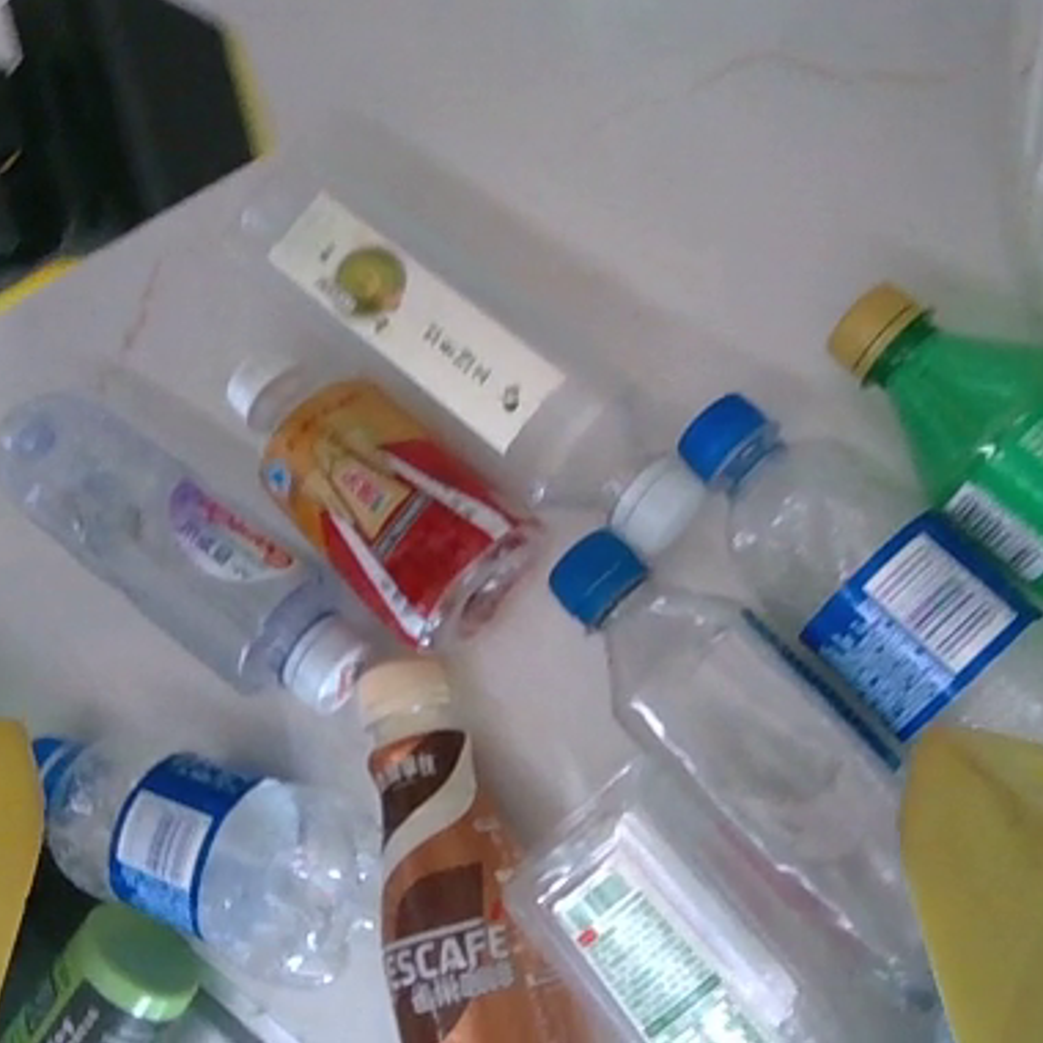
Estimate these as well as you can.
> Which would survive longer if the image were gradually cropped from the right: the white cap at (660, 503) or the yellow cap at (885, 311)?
the white cap
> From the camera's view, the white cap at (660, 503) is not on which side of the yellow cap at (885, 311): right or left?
right
